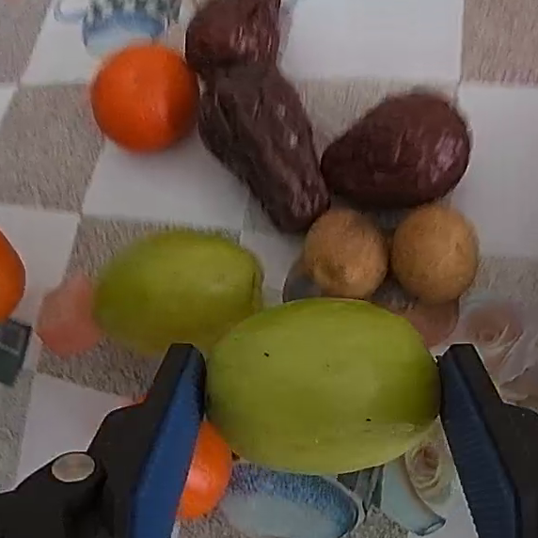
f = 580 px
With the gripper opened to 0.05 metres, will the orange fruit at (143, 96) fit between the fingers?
Yes
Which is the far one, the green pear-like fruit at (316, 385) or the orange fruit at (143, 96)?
orange fruit
